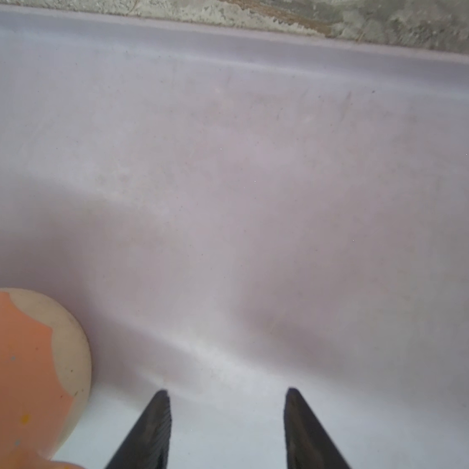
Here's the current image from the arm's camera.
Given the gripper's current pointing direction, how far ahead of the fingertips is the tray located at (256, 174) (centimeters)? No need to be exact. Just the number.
7
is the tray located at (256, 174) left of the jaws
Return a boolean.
False
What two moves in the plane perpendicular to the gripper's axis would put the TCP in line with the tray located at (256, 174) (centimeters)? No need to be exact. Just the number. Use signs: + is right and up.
(2, 5)
